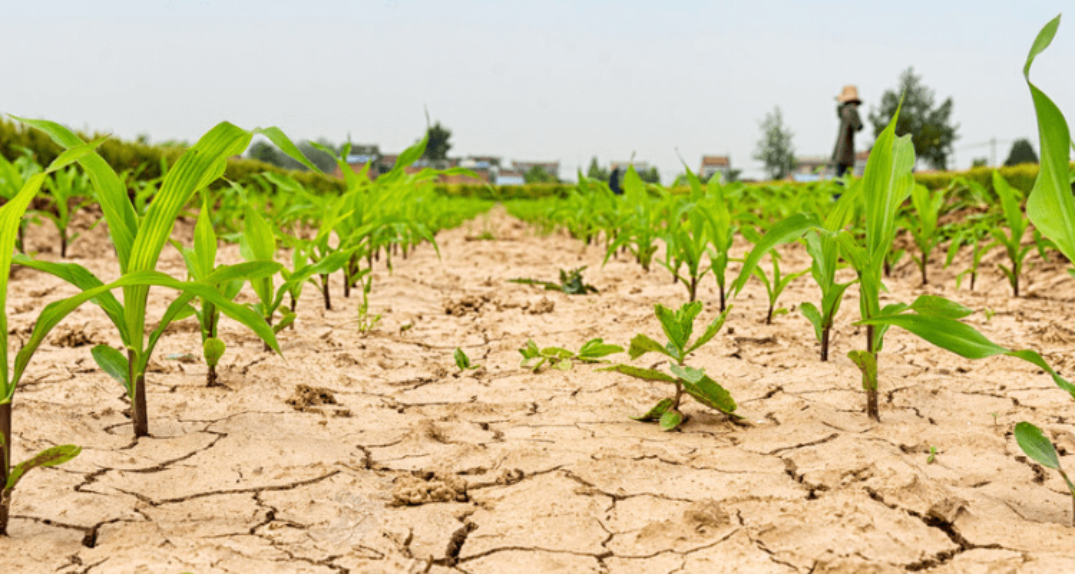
measured depth of the small green plant at column 678, row 365 = 986 mm
Euclidean distance the small green plant at column 678, row 365 to the corn plant stem at column 872, row 383 = 192 mm
Euclidean the young corn plant at column 149, row 247–the clump of dirt at column 429, row 488 = 318 mm
the clump of dirt at column 429, row 488 distance from viewpoint = 819 mm
the corn plant stem at column 872, row 383 depth from viewpoint = 980 mm
distance camera to the young corn plant at column 149, row 247 = 852 mm
